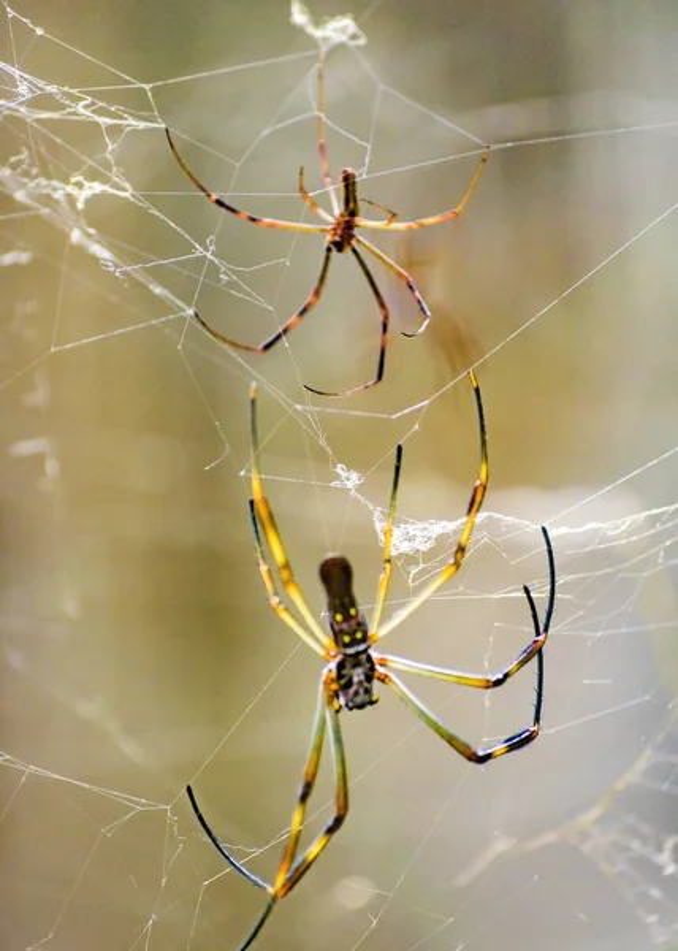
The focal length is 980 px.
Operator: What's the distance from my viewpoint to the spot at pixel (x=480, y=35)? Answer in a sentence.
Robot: Its depth is about 8.9 inches.
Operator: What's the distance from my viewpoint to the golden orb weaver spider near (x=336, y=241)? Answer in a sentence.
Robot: Its depth is about 6.7 inches.
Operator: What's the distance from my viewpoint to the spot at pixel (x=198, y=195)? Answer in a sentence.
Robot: Its depth is about 8.7 inches.
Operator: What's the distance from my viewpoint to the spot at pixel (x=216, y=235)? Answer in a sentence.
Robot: Its depth is about 8.8 inches.
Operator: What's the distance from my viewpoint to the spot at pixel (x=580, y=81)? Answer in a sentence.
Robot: Its depth is about 9.0 inches.
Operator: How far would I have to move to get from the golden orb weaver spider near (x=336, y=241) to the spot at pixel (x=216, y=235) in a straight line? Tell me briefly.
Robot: ~2.4 inches
